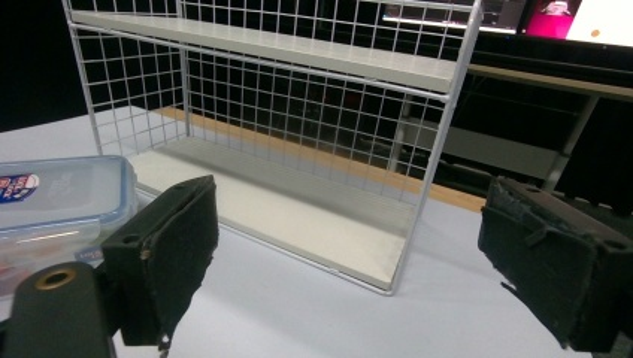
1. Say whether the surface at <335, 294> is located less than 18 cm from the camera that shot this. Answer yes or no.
No
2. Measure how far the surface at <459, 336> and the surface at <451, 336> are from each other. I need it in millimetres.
About 7 mm
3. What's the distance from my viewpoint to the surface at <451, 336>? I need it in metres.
About 0.272 m
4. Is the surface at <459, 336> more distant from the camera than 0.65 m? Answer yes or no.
No
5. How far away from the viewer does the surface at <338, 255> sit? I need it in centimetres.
About 32.8 cm
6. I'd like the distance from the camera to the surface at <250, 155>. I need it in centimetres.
About 50.8 cm
